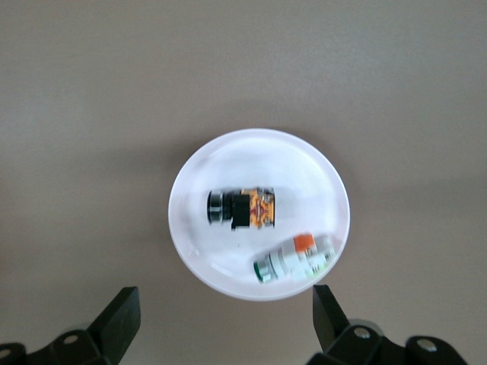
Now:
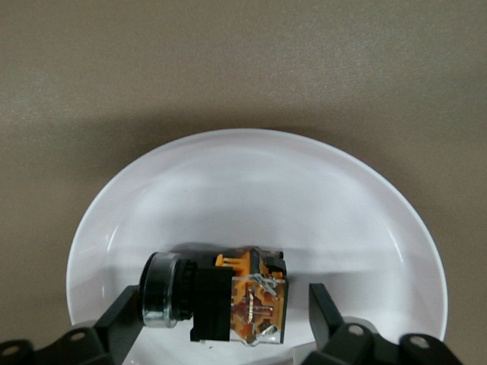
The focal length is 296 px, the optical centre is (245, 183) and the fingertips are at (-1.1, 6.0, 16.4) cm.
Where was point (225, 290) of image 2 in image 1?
[246, 203]
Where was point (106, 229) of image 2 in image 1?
[187, 181]
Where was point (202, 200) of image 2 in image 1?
[233, 164]
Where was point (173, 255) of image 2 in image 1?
[221, 191]
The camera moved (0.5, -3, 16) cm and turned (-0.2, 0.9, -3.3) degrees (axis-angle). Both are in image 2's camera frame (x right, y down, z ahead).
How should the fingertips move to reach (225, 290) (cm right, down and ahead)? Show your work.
Match in image 1: (246, 203)
Lens distortion: small
Without the rotation = (246, 203) rotated by (0.2, -0.9, 3.3) degrees = (240, 202)
Shift in y = 202 − 290 = -88 px
Pixels from centre = 202 − 183 = 19 px
Depth = (focal length × move down − pixels from centre × move ahead) ÷ shift = (296 × (-3) − 19 × 16) ÷ (-88) = (-888 − 304) ÷ (-88) = -1192 ÷ (-88) = 13.5 cm
Right of the camera = (x − centre x) × depth ÷ focal length = (225 − 245) × 13.5 ÷ 296 = -0.9 cm
Down from the camera = (y − centre y) × depth ÷ focal length = (290 − 183) × 13.5 ÷ 296 = 4.9 cm
Offset = (right, down, depth) − fingertips = (-0.9, 4.9, 13.5) − (-1.1, 6.0, 16.4) = (0.2, -1.1, -2.9) cm
Between the fingers? maybe
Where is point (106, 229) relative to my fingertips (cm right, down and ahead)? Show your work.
Match in image 1: (187, 181)
Lens distortion: small
Without the rotation = (187, 181) rotated by (0.2, -0.9, 3.3) degrees = (182, 176)
Shift in x = 182 − 106 = 76 px
Pixels from centre = 182 − 245 = -63 px
Depth = (focal length × move right − pixels from centre × move ahead) ÷ shift = (296 × 0.5 − (-63) × 16) ÷ 76 = (148 − (-1008)) ÷ 76 = 1156 ÷ 76 = 15.2 cm
Right of the camera = (x − centre x) × depth ÷ focal length = (106 − 245) × 15.2 ÷ 296 = -7.1 cm
Down from the camera = (y − centre y) × depth ÷ focal length = (229 − 183) × 15.2 ÷ 296 = 2.4 cm
Offset = (right, down, depth) − fingertips = (-7.1, 2.4, 15.2) − (-1.1, 6.0, 16.4) = (-6.0, -3.6, -1.2) cm
Between the fingers? no
